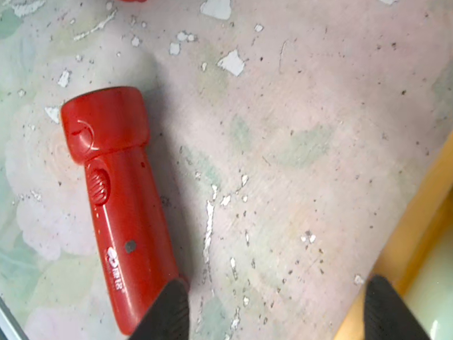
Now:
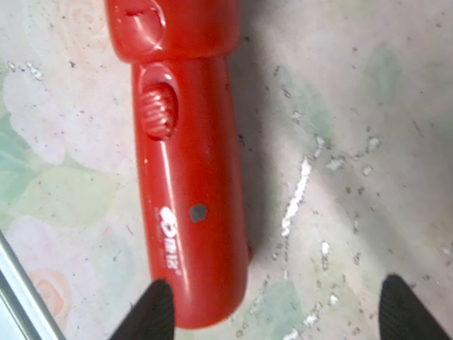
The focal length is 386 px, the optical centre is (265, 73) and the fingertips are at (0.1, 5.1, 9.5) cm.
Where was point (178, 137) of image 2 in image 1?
[111, 199]
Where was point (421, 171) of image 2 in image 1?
[275, 188]
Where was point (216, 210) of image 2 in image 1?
[142, 243]
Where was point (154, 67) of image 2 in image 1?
[94, 161]
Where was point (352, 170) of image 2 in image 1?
[236, 201]
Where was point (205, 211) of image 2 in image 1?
[135, 245]
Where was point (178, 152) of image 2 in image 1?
[113, 209]
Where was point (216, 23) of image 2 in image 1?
[128, 127]
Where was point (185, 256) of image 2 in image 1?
[125, 277]
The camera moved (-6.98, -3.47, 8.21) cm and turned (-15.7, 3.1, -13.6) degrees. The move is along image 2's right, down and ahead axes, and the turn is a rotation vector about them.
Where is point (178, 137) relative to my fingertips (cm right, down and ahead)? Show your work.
Same point in image 1: (111, 199)
Lens distortion: small
With the camera's turn undone = (111, 199) rotated by (15.7, -3.1, 13.6) degrees = (80, 51)
Parallax in x = 80 - 178 = -98 px
Pixels from centre = 80 - 265 = -185 px
Depth = (focal length · move right - pixels from centre · move ahead) / parallax = (386 · (-6.98) - (-185) · 8.21) / (-98) = (-2694.28 - (-1518.85)) / (-98) = -1175.43 / (-98) = 12.0 cm
Right of the camera ≈ -2.7 cm
Down from the camera ≈ 1.8 cm
From the fingertips = (right, down, depth) - fingertips = (-2.7, 1.8, 12.0) - (0.1, 5.1, 9.5) = (-2.8, -3.3, 2.5) cm
Would closing now pinch that exact spot? no
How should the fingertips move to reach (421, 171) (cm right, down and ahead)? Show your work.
Same point in image 1: (275, 188)
Lens distortion: small
With the camera's turn undone = (275, 188) rotated by (15.7, -3.1, 13.6) degrees = (240, 77)
Parallax in x = 240 - 421 = -181 px
Pixels from centre = 240 - 265 = -25 px
Depth = (focal length · move right - pixels from centre · move ahead) / parallax = (386 · (-6.98) - (-25) · 8.21) / (-181) = (-2694.28 - (-205.25)) / (-181) = -2489.03 / (-181) = 13.8 cm
Right of the camera ≈ 5.5 cm
Down from the camera ≈ 3.2 cm
From the fingertips = (right, down, depth) - fingertips = (5.5, 3.2, 13.8) - (0.1, 5.1, 9.5) = (5.4, -1.9, 4.3) cm
Would closing now pinch that exact spot? no
